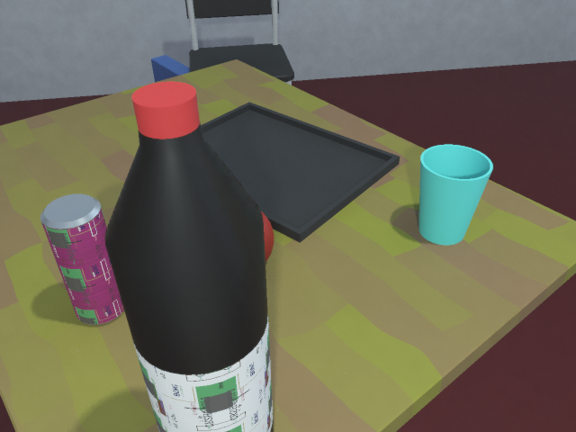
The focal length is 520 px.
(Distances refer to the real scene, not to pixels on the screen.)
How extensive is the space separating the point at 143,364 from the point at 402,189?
502 millimetres

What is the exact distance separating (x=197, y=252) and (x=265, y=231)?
30.8cm

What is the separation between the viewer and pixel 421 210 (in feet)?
2.06

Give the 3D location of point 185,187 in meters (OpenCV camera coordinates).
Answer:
(-0.050, -0.014, 0.251)

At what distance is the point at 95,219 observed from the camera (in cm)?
47.2

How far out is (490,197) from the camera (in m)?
0.71

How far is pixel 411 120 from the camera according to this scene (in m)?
2.83

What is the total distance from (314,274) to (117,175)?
357 mm

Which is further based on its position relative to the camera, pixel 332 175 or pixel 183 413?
pixel 332 175

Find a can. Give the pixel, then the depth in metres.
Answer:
[83,256], 0.479 metres

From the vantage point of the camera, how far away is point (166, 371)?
0.30 m

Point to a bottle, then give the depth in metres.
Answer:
[192, 274], 0.257 metres

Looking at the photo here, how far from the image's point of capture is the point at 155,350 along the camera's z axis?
0.972 ft

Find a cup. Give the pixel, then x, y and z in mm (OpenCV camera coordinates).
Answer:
(448, 194), at (181, -24, 581)

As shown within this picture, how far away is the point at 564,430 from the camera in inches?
53.96

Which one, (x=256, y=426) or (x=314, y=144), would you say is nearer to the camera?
(x=256, y=426)

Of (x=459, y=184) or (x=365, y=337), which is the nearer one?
(x=365, y=337)

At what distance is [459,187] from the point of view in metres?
0.57

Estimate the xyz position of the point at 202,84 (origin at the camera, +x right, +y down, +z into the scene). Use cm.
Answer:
(-17.4, -26.6, 104.3)

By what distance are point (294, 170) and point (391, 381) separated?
376mm

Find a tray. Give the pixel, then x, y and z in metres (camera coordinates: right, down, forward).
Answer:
(294, 166), at (0.010, -0.075, 0.781)
